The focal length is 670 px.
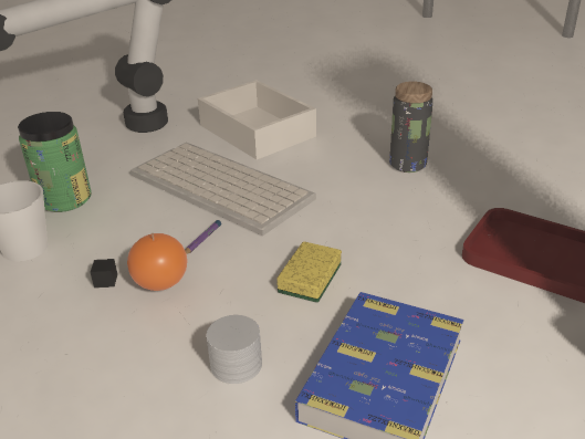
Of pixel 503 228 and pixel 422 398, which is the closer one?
pixel 422 398

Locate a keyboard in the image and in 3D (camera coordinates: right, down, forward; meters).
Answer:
(225, 187), at (-0.109, -0.052, 1.077)

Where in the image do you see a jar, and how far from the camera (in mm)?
[410,126], 1081 mm

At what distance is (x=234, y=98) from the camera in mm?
1327

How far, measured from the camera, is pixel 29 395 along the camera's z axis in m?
0.744

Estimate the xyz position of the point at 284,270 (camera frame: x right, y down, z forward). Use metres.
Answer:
(-0.010, 0.067, 0.877)

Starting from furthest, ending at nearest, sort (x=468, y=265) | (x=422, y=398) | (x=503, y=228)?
1. (x=503, y=228)
2. (x=468, y=265)
3. (x=422, y=398)

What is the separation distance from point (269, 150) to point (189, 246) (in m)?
0.309

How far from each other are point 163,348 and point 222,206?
0.975 feet

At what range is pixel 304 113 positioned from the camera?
3.983 feet

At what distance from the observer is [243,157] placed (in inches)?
47.10

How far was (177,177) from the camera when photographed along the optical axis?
111.2cm

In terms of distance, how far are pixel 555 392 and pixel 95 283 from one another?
1.928 ft

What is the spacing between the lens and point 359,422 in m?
0.656

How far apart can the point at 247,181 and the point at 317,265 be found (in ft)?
0.869

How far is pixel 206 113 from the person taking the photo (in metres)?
1.274

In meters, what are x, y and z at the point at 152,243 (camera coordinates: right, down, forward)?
(-0.180, 0.031, 0.858)

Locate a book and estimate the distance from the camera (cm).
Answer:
(382,376), 70.6 cm

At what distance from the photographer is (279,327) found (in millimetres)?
823

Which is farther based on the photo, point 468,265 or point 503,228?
point 503,228

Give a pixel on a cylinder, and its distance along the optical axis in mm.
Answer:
(234, 348), 723 mm
